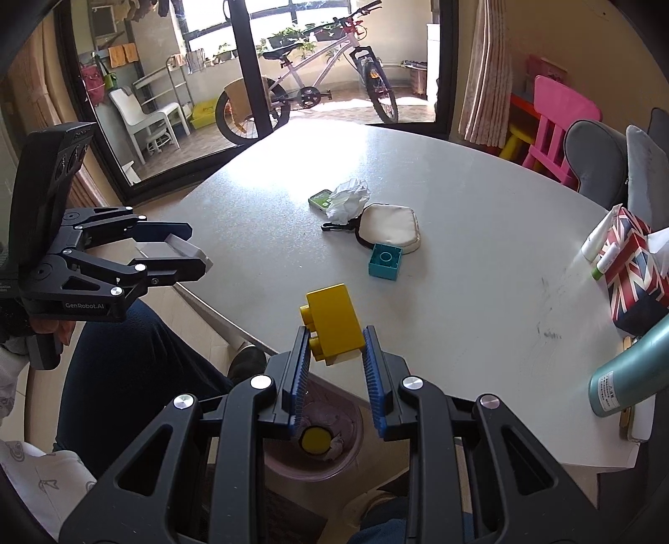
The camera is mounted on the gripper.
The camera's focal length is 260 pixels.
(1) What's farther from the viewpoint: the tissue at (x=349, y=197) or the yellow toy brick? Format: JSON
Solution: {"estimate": "tissue"}
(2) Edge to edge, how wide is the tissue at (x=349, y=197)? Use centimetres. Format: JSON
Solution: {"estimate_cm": 4.2}
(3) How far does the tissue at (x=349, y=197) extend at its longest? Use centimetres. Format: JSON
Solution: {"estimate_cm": 6.3}
